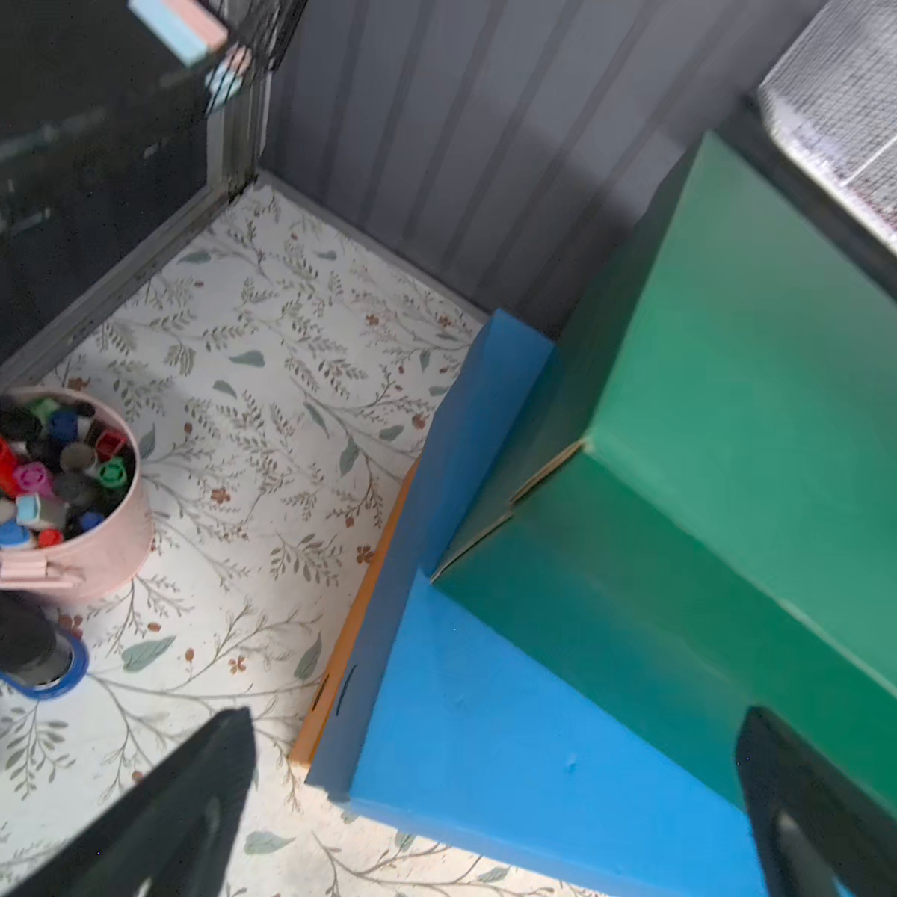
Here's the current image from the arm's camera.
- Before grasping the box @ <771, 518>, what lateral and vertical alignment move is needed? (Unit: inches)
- 3.2 in right; 0.3 in up.
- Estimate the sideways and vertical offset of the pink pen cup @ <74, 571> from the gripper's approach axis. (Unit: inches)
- 9.5 in left; 4.1 in down.
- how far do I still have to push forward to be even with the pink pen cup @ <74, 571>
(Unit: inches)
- 6.7 in.
